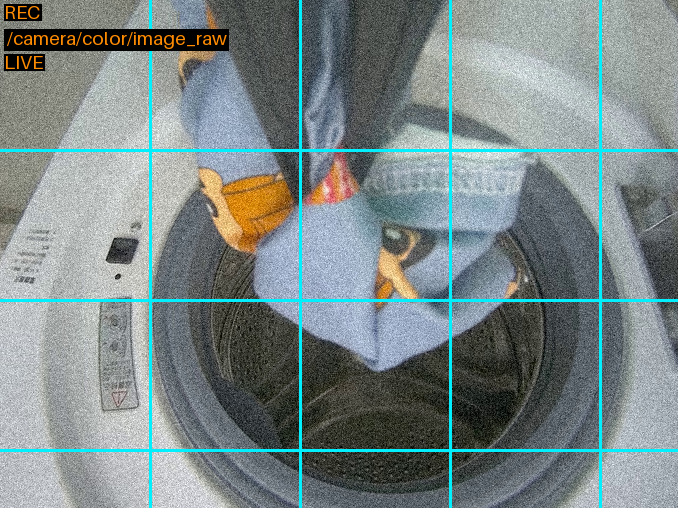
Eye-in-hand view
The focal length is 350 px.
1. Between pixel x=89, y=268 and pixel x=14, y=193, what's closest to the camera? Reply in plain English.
The closer one is pixel x=89, y=268.
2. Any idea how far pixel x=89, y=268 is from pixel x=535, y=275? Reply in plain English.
I get 34.2 cm.
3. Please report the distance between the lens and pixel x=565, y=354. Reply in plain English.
Depth: 22.0 cm.
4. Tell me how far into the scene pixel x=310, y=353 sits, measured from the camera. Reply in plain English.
Roughly 50.5 cm.
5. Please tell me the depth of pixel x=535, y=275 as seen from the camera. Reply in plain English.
About 27.2 cm.
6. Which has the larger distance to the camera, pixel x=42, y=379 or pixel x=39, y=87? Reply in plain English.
Pixel x=39, y=87 is more distant.
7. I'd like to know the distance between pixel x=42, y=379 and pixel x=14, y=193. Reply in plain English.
I get 123.5 cm.
